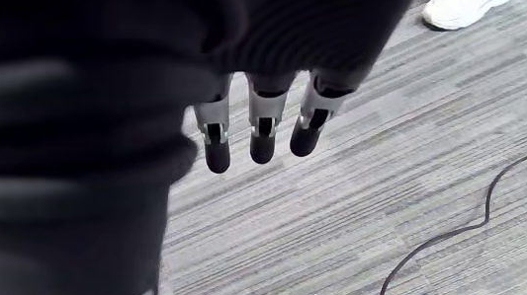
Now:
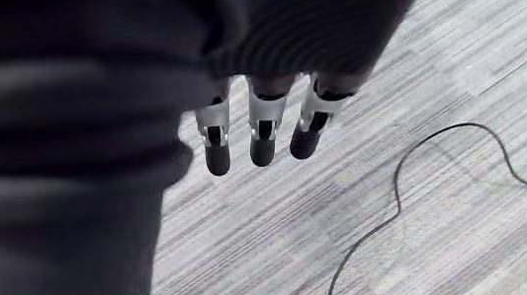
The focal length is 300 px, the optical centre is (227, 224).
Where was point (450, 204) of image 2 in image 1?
out of view
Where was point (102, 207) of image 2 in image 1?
on the gripper
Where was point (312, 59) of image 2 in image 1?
on the gripper
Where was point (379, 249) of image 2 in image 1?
[459, 264]
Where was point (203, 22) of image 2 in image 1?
on the gripper
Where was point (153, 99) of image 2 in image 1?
on the gripper
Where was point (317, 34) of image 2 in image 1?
on the gripper
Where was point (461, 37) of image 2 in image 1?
out of view
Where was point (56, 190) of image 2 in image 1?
on the gripper
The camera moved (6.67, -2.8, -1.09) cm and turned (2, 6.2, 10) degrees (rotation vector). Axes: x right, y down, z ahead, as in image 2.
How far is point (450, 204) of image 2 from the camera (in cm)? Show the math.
Match in image 1: out of view, so can't triangulate
Depth by eye ≈ 59.5 cm
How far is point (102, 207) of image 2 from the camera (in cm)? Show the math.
Match in image 1: it moves with the camera, so can't triangulate
Depth by eye ≈ 5.1 cm
